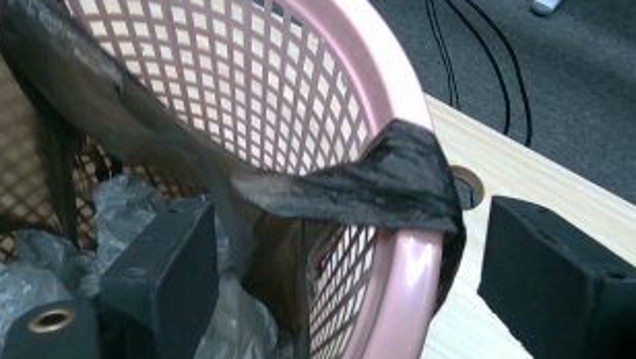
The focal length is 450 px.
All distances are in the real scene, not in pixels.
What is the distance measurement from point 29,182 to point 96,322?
248mm

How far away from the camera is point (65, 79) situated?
0.194 meters

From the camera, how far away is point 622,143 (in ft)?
4.186

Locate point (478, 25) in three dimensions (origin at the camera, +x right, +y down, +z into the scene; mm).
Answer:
(527, -506, 1498)

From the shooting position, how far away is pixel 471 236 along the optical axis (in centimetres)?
39.9

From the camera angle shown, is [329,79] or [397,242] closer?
[397,242]

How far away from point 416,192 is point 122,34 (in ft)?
0.618

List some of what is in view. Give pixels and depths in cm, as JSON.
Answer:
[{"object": "pink basket", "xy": [409, 289], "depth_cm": 10.7}]

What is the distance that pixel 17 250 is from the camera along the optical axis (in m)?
0.273

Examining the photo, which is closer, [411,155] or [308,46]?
[411,155]

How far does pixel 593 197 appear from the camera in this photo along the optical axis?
427 millimetres

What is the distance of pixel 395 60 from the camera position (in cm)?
14.5

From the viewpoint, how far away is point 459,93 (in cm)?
134.1

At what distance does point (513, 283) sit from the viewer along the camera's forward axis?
0.089 m

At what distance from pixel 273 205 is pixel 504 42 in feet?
5.068

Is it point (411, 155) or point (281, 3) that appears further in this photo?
point (281, 3)

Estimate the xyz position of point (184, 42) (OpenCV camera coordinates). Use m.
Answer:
(-0.068, -0.070, 0.231)

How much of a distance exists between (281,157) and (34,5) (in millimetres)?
126
